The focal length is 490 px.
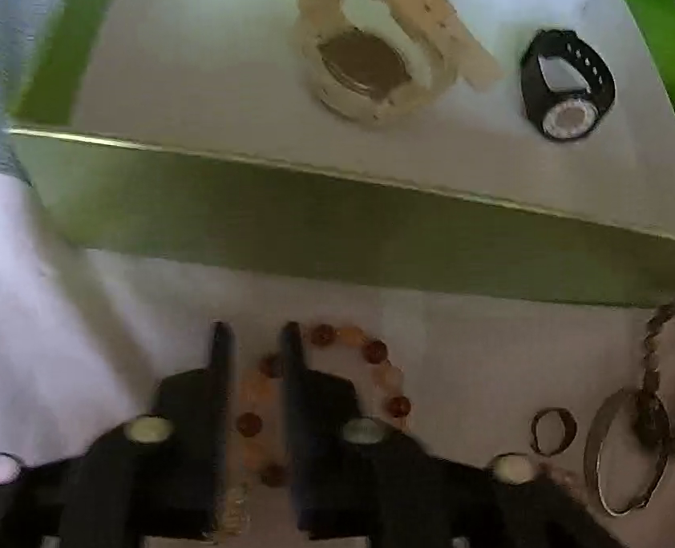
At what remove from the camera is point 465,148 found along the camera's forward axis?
199mm

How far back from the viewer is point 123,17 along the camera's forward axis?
168 mm

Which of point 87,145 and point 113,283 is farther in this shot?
point 113,283

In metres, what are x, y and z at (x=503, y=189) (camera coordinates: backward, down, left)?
(-0.199, -0.034, -0.071)

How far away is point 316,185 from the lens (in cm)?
9.7

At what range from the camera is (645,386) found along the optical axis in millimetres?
188

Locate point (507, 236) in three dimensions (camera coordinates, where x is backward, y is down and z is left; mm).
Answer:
(-122, -9, -44)

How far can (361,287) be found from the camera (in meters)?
0.167

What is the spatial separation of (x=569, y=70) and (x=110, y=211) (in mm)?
251

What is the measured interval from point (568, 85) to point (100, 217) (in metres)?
0.243

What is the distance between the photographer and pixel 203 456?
78mm

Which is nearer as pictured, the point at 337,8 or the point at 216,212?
the point at 216,212

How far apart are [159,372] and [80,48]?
0.097 meters

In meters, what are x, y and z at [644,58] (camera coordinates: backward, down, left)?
(-0.227, -0.114, -0.185)

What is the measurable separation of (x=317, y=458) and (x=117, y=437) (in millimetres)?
34

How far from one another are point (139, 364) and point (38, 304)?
37 millimetres

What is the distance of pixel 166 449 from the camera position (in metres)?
0.076

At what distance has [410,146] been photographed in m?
0.190

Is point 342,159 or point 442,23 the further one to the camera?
point 342,159

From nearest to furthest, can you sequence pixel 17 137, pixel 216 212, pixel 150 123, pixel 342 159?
pixel 17 137 < pixel 216 212 < pixel 150 123 < pixel 342 159

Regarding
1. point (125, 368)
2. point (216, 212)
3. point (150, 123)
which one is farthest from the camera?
point (150, 123)

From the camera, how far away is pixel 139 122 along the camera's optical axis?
6.16 inches

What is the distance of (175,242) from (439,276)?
0.271 ft
